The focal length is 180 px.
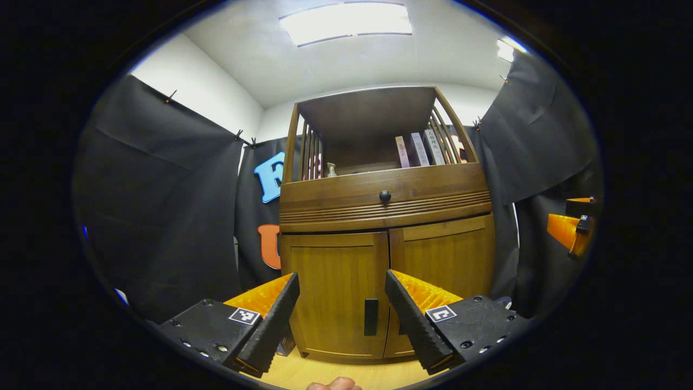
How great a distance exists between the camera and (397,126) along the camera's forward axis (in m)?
0.70

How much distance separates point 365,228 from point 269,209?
683 millimetres

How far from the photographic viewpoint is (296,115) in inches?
21.66

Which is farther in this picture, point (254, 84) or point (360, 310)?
point (254, 84)

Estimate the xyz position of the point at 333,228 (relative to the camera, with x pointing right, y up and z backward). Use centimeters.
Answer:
(-2.5, -7.7, -37.5)

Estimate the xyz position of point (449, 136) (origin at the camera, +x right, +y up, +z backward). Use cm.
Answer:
(36.3, 24.1, -48.7)

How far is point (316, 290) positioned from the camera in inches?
13.84

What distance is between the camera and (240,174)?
0.95 meters

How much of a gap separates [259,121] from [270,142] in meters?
1.15

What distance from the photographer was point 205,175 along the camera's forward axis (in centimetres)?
69.7

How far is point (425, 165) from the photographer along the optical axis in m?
0.56

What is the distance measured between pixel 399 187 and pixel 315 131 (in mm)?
560

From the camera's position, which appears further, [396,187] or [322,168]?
[322,168]

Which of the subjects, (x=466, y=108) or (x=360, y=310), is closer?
(x=360, y=310)

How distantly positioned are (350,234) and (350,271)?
9.5 centimetres

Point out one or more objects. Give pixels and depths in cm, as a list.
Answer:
- shoe cabinet [354, 281]: 34.1 cm
- drawer [384, 197]: 35.3 cm

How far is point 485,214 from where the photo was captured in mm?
304

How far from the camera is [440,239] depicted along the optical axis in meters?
0.32
